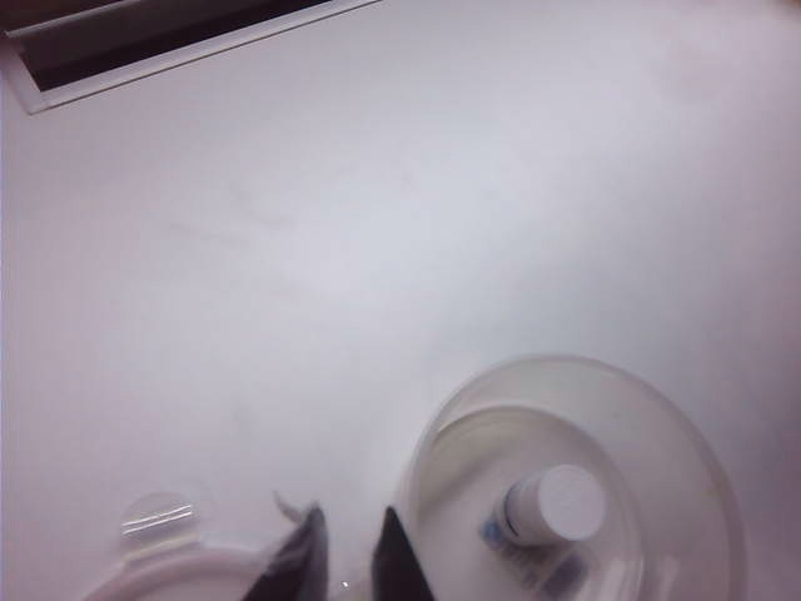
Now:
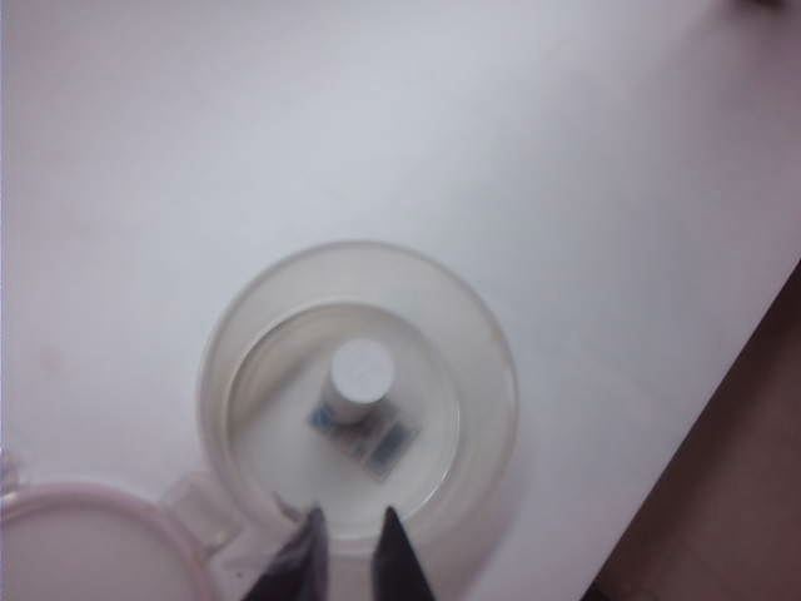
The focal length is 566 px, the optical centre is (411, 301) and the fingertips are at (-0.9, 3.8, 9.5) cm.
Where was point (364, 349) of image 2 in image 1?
[575, 479]
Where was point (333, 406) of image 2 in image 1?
[520, 527]
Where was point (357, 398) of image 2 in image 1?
[562, 533]
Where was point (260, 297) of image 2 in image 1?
[472, 392]
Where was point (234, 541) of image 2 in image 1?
out of view
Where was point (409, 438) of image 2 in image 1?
[584, 576]
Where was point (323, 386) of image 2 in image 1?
[505, 499]
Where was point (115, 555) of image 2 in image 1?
out of view
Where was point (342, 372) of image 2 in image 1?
[548, 498]
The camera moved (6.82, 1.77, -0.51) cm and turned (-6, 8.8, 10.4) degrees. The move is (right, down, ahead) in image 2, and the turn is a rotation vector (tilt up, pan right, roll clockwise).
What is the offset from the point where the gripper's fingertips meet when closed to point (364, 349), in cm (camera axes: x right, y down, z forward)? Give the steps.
Same point in image 1: (575, 479)
Lens distortion: small
Without the rotation = (575, 479) rotated by (6, -8.8, -10.4) degrees = (504, 388)
Parallax in x = 504 - 364 = 140 px
Pixels from centre = 504 - 411 = 93 px
Depth = (focal length · move right - pixels from centre · move ahead) / parallax = (566 · 6.82 - 93 · (-0.51)) / 140 = (3860.12 - (-47.43)) / 140 = 3907.55 / 140 = 27.9 cm
Right of the camera = (x - centre x) · depth / focal length = (364 - 411) · 27.9 / 566 = -2.3 cm
Down from the camera = (y - centre y) · depth / focal length = (349 - 301) · 27.9 / 566 = 2.4 cm
Offset = (right, down, depth) - fingertips = (-2.3, 2.4, 27.9) - (-0.9, 3.8, 9.5) = (-1.4, -1.4, 18.4) cm
Between the fingers? no
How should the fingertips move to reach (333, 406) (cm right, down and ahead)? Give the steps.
Same point in image 1: (520, 527)
Lens distortion: small
Without the rotation = (520, 527) rotated by (6, -8.8, -10.4) degrees = (462, 443)
Parallax in x = 462 - 333 = 129 px
Pixels from centre = 462 - 411 = 51 px
Depth = (focal length · move right - pixels from centre · move ahead) / parallax = (566 · 6.82 - 51 · (-0.51)) / 129 = (3860.12 - (-26.01)) / 129 = 3886.13 / 129 = 30.1 cm
Right of the camera = (x - centre x) · depth / focal length = (333 - 411) · 30.1 / 566 = -4.1 cm
Down from the camera = (y - centre y) · depth / focal length = (406 - 301) · 30.1 / 566 = 5.6 cm
Offset = (right, down, depth) - fingertips = (-4.1, 5.6, 30.1) - (-0.9, 3.8, 9.5) = (-3.2, 1.8, 20.6) cm
Between the fingers? no
